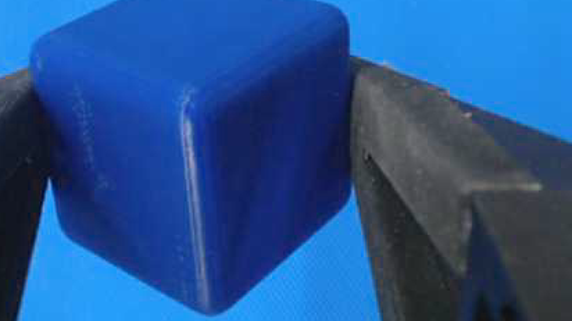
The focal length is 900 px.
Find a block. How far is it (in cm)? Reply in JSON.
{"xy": [199, 132], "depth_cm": 11.5}
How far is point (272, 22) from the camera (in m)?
0.134
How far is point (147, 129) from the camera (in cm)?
12.0
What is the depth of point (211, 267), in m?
0.124
